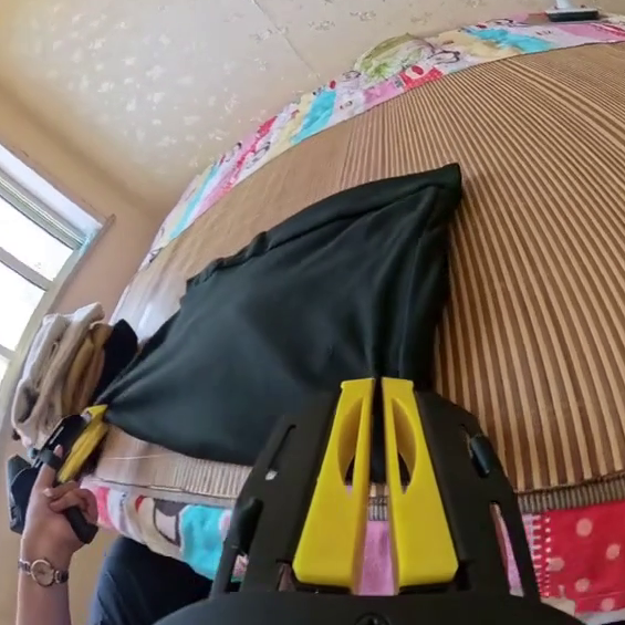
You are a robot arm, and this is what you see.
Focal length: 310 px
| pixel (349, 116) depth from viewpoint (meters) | 0.8 |
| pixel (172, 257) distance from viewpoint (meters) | 1.0 |
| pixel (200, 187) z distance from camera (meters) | 1.6 |
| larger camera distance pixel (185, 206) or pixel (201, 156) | pixel (201, 156) |
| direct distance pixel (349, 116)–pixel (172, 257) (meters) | 0.7 |
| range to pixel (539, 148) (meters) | 0.3 |
